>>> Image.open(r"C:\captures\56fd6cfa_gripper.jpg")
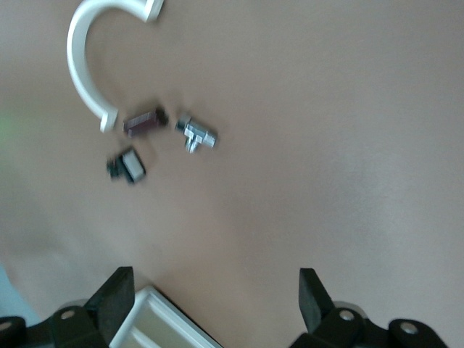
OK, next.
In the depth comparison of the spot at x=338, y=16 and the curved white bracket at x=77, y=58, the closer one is the spot at x=338, y=16.
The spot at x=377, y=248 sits 41.6 cm from the camera.
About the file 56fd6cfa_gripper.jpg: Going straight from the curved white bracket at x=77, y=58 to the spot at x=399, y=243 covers 52.2 cm.
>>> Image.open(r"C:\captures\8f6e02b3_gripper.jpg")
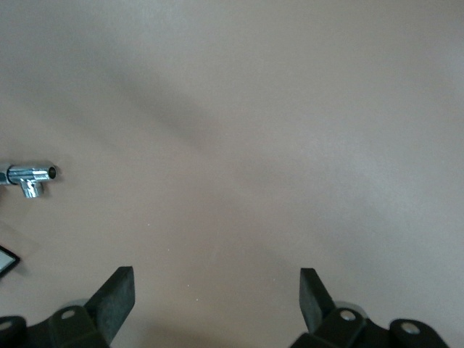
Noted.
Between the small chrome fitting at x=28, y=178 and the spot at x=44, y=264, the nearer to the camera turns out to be the small chrome fitting at x=28, y=178.
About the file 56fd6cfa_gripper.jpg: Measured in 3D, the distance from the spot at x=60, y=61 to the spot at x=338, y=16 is 38.0 cm.
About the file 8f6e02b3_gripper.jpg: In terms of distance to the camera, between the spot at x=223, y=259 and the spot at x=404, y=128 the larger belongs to the spot at x=223, y=259.
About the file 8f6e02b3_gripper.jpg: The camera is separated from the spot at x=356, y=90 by 30.8 cm.
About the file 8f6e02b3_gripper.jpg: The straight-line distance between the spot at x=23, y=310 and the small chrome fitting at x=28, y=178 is 21.1 cm.
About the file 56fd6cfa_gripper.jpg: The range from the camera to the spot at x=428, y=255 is 40.0 cm.
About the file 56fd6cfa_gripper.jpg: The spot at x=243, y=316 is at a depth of 56.6 cm.
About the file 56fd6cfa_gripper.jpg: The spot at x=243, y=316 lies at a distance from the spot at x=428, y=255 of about 35.1 cm.
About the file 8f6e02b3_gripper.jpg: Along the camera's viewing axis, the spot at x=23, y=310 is 39.5 cm out.
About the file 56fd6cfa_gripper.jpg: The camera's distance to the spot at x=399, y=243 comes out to 40.3 cm.
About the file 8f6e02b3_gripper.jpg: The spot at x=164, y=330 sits 40.3 cm from the camera.
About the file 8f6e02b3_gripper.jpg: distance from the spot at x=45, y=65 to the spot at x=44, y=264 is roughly 25.3 cm
